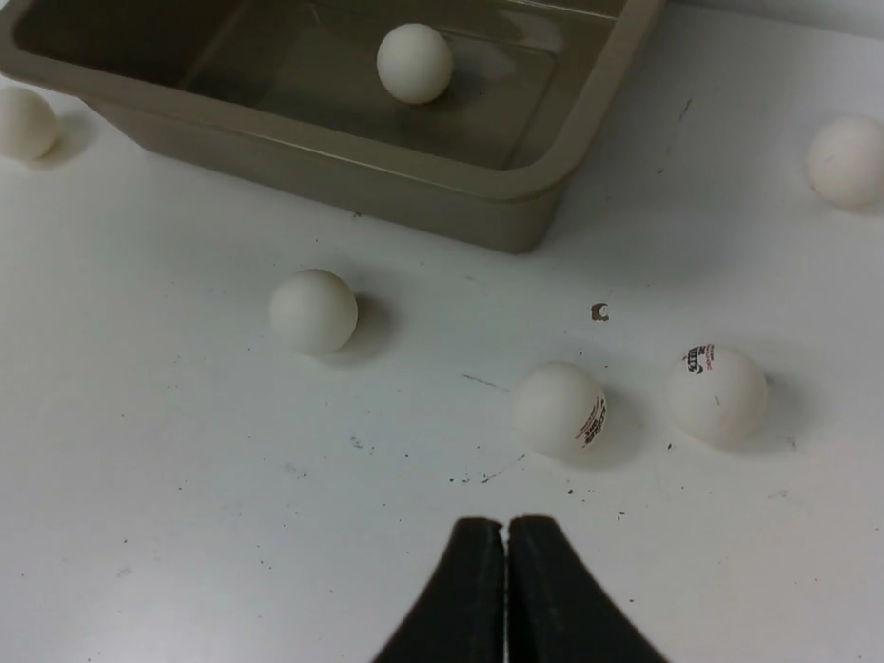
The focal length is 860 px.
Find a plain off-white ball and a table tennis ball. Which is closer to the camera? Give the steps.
Plain off-white ball: pixel (855, 149), depth ≈ 38.2 cm
Table tennis ball: pixel (415, 53), depth ≈ 44.7 cm
Compare the depths: 38.2 < 44.7
Closer to the camera: plain off-white ball
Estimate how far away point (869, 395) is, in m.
0.365
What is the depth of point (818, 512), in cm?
34.6
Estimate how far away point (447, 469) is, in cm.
37.5
